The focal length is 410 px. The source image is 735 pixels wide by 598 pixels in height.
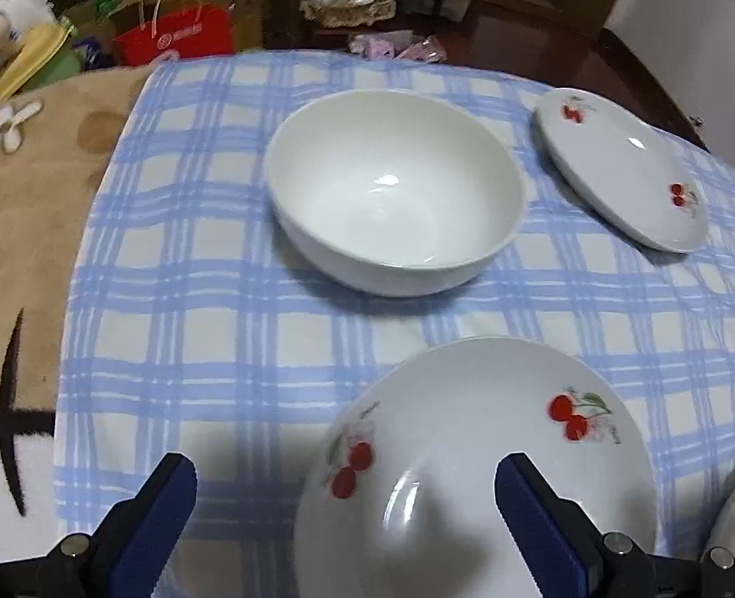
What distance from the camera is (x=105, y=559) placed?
0.05m

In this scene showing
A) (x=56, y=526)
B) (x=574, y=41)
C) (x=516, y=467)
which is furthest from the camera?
(x=574, y=41)

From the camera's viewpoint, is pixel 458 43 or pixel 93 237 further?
pixel 458 43

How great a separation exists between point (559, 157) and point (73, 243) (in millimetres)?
334

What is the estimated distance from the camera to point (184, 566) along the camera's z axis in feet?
0.47

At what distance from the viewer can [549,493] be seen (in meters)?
0.08

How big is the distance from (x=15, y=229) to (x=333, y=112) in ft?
0.78

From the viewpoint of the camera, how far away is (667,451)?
0.20 meters

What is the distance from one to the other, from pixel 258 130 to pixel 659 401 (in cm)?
32.8

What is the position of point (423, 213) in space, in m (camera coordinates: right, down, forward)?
(0.035, -0.054, 0.253)

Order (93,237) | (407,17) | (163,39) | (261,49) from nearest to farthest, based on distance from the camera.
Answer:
1. (93,237)
2. (163,39)
3. (261,49)
4. (407,17)

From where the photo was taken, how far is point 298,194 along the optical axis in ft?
0.71

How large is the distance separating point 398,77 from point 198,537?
35.2 centimetres

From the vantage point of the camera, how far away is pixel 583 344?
0.23 meters

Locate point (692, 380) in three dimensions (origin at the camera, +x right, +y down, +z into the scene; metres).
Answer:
(0.234, 0.050, 0.223)

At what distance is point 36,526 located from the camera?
0.457ft

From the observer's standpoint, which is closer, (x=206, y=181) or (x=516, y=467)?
(x=516, y=467)

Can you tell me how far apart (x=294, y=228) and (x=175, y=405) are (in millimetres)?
101

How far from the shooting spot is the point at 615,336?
23.0 centimetres

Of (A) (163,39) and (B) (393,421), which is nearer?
(B) (393,421)

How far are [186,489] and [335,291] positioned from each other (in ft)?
0.48

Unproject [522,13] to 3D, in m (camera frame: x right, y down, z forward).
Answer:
(0.756, -1.408, 1.546)

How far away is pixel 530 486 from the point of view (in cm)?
8.8
